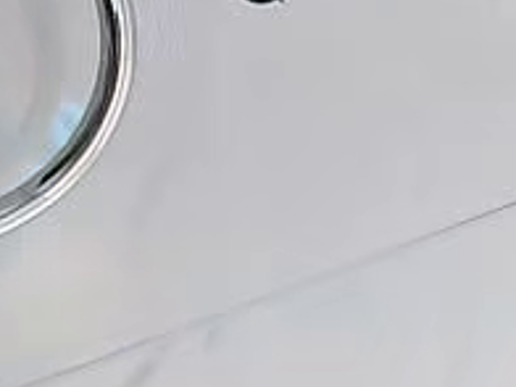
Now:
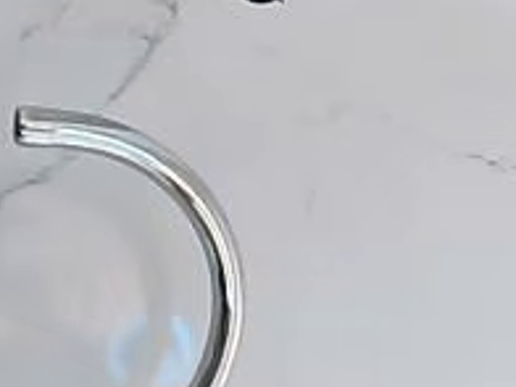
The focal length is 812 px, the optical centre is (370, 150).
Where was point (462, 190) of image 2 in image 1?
out of view
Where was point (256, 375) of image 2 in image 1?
[148, 137]
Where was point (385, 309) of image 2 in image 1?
[287, 86]
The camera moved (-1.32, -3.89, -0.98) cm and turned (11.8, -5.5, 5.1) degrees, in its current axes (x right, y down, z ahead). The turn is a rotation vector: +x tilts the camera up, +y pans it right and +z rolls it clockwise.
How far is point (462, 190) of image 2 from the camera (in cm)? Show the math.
Same point in image 1: out of view, so can't triangulate
Estimated depth ≈ 65.0 cm
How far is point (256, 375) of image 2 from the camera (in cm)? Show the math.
Same point in image 1: (148, 137)
Lens distortion: small
Without the rotation = (148, 137) rotated by (-11.8, 5.5, -5.1) degrees = (234, 321)
Shift in y = 321 − 375 = -54 px
Pixels from centre = 321 − 150 = 171 px
Depth = (focal length × move down − pixels from centre × move ahead) ÷ shift = (812 × (-3.89) − 171 × (-0.98)) ÷ (-54) = (-3158.68 − (-167.58)) ÷ (-54) = -2991.1 ÷ (-54) = 55.4 cm
